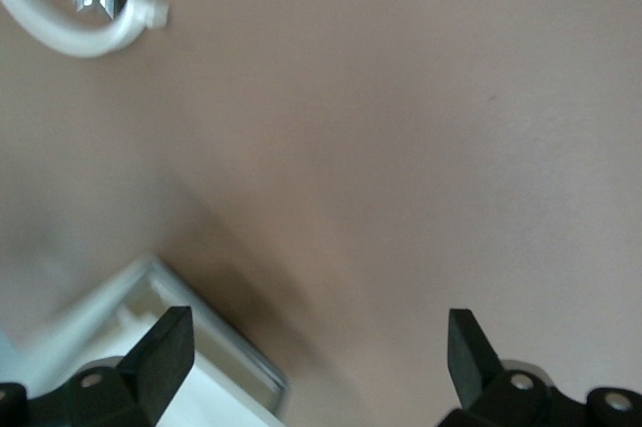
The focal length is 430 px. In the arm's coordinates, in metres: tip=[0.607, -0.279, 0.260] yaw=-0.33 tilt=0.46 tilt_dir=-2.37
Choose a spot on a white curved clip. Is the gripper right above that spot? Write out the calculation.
White curved clip: at (144, 12)
Where the gripper would land: (398, 100)
Gap right in the picture ~ -0.231 m
Gap up in the picture ~ 0.074 m
Picture right, in the arm's axes = (cos(yaw), sin(yaw)) = (cos(-0.33), sin(-0.33)) = (0.946, -0.324)
Picture up, in the arm's axes = (-sin(yaw), cos(yaw)) = (0.324, 0.946)
Move = gap right * picture right + gap up * picture up = -0.231 * (0.946, -0.324) + 0.074 * (0.324, 0.946) = (-0.195, 0.145) m
New position = tip + move = (0.607, -0.279) + (-0.195, 0.145) = (0.412, -0.134) m
Distance to move = sqrt((-0.195)**2 + 0.145**2) = 0.243 m
Lined up (within 0.02 m)? 0.243 >= 0.02, so no
